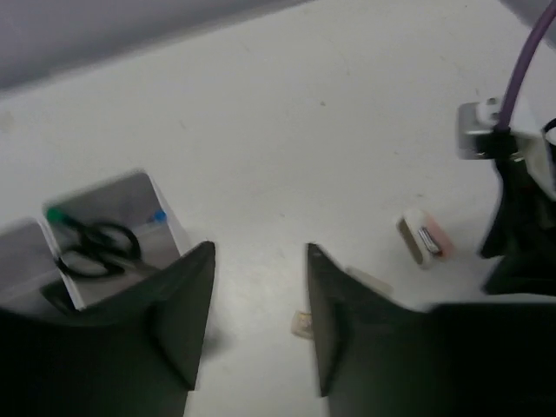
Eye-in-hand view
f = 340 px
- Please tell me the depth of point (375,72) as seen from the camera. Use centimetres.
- Around 52.6 centimetres.
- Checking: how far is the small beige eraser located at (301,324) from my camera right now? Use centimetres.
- Around 36.6 centimetres.
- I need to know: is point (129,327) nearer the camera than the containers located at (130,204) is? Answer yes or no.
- Yes.
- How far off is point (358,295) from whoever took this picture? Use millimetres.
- Around 86 millimetres.
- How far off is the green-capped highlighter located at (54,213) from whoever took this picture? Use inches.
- Around 11.5 inches.
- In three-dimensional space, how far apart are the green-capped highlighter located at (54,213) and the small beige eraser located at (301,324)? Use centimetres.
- Around 26.1 centimetres.
